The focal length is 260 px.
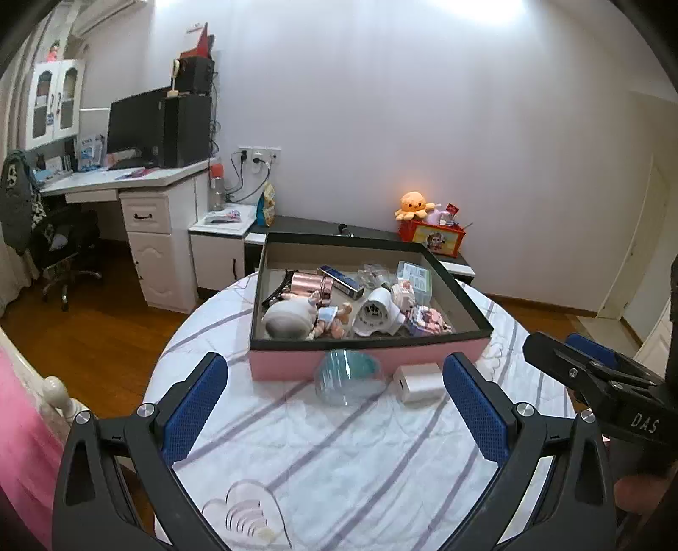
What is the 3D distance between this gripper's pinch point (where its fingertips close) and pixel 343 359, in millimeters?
103

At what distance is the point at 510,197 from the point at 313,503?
1796mm

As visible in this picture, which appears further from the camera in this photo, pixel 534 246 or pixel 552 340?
pixel 534 246

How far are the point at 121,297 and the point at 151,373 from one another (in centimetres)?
66.6

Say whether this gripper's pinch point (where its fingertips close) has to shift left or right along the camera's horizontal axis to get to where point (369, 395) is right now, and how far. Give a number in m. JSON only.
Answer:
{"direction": "right", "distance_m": 0.038}

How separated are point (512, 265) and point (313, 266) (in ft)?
5.842

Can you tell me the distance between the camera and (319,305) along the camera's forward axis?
1.068 ft

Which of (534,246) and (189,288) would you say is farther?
(534,246)

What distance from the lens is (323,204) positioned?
144.1 cm

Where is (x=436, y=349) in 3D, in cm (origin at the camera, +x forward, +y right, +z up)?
(26.2, 11.3, -7.7)

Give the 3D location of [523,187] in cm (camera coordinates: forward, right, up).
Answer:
(128.0, 123.9, 59.5)

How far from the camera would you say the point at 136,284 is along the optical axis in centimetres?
134.6

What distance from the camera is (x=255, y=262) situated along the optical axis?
1250mm

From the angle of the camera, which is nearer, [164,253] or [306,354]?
[306,354]

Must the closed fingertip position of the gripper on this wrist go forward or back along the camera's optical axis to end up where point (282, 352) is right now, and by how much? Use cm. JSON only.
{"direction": "forward", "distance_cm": 9.7}

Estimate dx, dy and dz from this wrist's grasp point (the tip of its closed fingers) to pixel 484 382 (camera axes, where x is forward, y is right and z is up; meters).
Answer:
(-0.051, 0.057, -0.003)

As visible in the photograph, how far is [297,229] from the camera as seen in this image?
1341 millimetres

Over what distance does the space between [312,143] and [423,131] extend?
0.608 m

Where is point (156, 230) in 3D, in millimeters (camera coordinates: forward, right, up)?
(964, -785, 218)

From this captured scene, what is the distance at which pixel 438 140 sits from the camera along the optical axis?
1.209 m

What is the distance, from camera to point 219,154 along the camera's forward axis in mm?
1284

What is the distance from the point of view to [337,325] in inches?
11.91

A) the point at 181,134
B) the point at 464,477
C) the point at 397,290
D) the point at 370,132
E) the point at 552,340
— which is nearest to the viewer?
the point at 552,340

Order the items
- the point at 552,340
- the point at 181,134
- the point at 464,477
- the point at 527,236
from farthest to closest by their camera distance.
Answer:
the point at 527,236 → the point at 181,134 → the point at 464,477 → the point at 552,340

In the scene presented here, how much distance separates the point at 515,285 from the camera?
167.2cm

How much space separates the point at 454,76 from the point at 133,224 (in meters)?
1.806

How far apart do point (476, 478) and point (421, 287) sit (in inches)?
10.73
